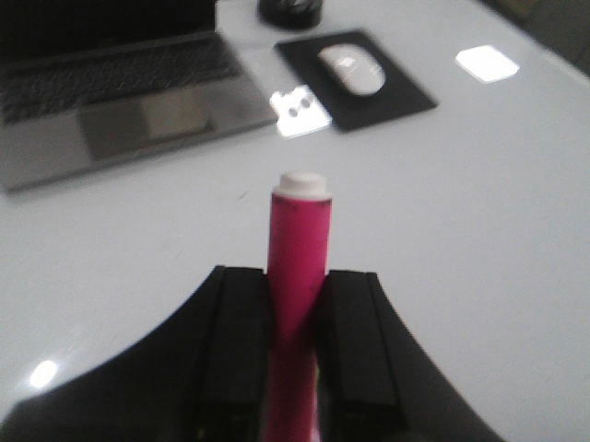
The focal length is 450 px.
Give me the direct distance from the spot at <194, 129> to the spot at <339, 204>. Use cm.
18.7

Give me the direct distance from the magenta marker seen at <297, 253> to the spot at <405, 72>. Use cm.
61.9

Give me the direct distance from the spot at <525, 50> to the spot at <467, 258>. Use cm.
48.0

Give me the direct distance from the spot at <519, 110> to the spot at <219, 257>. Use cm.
48.1

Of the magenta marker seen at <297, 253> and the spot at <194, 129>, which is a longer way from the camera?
spot at <194, 129>

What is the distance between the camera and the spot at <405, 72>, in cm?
66.8

